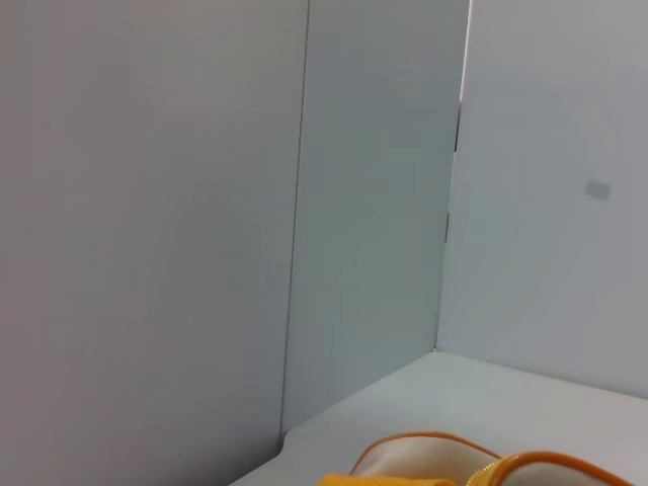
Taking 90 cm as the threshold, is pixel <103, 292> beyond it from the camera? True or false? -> false
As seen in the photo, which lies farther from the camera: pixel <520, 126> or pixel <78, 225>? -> The more distant is pixel <520, 126>.
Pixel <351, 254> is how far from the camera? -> About 68.1 cm from the camera.
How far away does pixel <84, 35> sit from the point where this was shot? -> Looks like 36.7 cm.
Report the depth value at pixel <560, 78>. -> 82.0 cm from the camera.
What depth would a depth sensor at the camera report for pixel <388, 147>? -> 72.0 cm.
